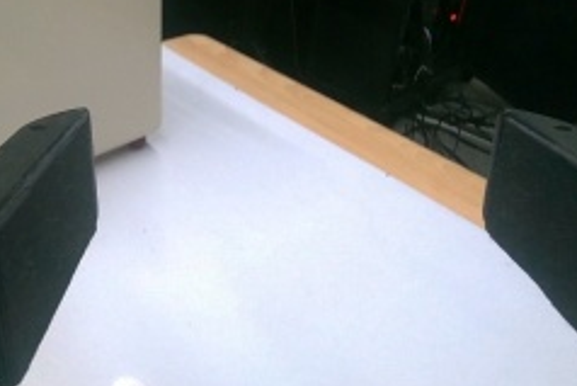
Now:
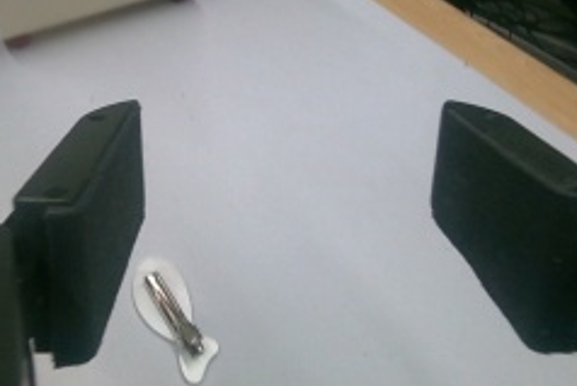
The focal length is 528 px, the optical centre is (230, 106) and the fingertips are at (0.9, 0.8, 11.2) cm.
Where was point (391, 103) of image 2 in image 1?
[325, 215]
